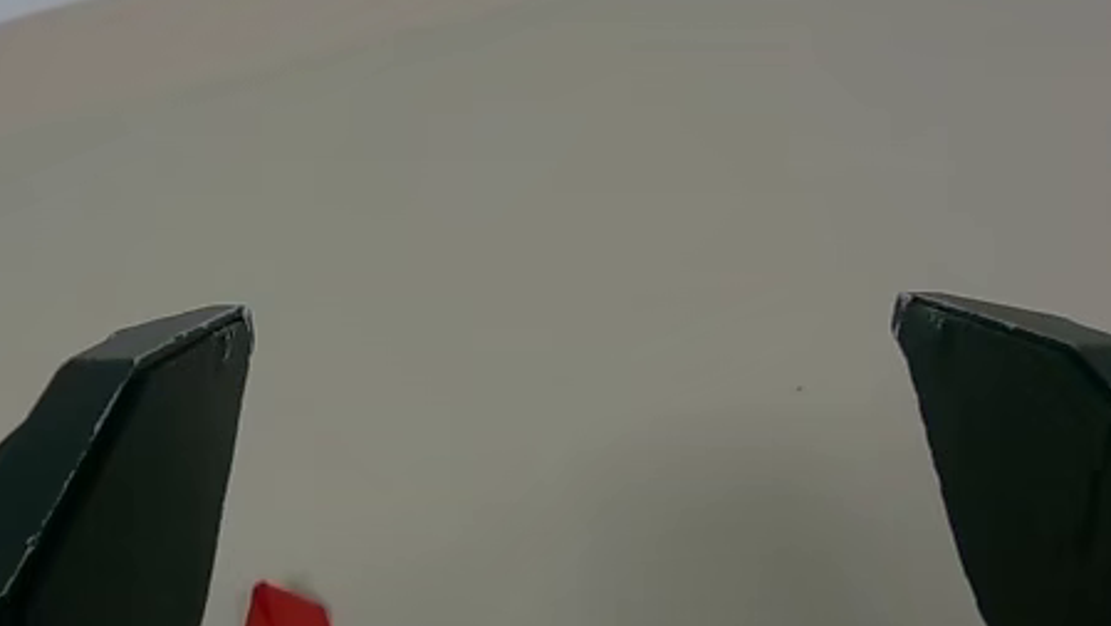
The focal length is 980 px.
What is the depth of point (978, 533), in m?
0.087
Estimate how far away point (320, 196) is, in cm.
36.2
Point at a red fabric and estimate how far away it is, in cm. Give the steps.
Location: (288, 622)
Edge pixels: (245, 623), (326, 611)
Span in pixels = sqrt((326 - 245)**2 + (623 - 611)**2) = 82 px
Real span ~ 2.0 cm
Distance from the camera = focal length * real span / span in pixels = 980 * 2.0 / 82 = 23.9 cm
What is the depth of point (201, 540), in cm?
8.7
